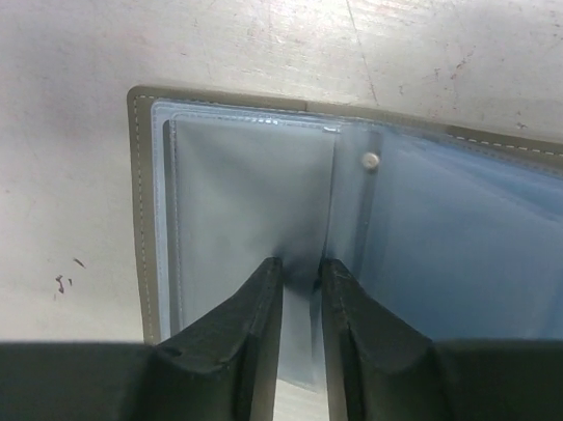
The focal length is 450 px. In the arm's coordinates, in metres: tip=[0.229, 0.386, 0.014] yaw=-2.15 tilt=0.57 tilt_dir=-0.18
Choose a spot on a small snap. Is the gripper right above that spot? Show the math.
Small snap: at (372, 159)
Going straight down, the gripper lands at: (301, 266)
Offset right in the picture: about 0.022 m
Offset up in the picture: about 0.037 m
Picture right, in the arm's axes = (cos(yaw), sin(yaw)) = (cos(-2.15), sin(-2.15)) = (-0.547, -0.837)
Picture up, in the arm's axes = (-sin(yaw), cos(yaw)) = (0.837, -0.547)
Move = offset right * picture right + offset up * picture up = 0.022 * (-0.547, -0.837) + 0.037 * (0.837, -0.547) = (0.019, -0.039) m
New position = tip + move = (0.229, 0.386) + (0.019, -0.039) = (0.248, 0.347) m
Distance to move = sqrt(0.019^2 + (-0.039)^2) = 0.043 m
Lined up (within 0.02 m)? 0.043 >= 0.02, so no
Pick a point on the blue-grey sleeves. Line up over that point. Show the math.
Blue-grey sleeves: at (237, 202)
Going straight down, the gripper lands at: (301, 266)
Offset right in the picture: about -0.021 m
Offset up in the picture: about 0.020 m
Picture right, in the arm's axes = (cos(yaw), sin(yaw)) = (cos(-2.15), sin(-2.15)) = (-0.547, -0.837)
Picture up, in the arm's axes = (-sin(yaw), cos(yaw)) = (0.837, -0.547)
Move = offset right * picture right + offset up * picture up = -0.021 * (-0.547, -0.837) + 0.020 * (0.837, -0.547) = (0.028, 0.007) m
New position = tip + move = (0.229, 0.386) + (0.028, 0.007) = (0.257, 0.393) m
Distance to move = sqrt(0.028^2 + 0.007^2) = 0.029 m
Already lined up (within 0.02 m)? 0.029 >= 0.02, so no
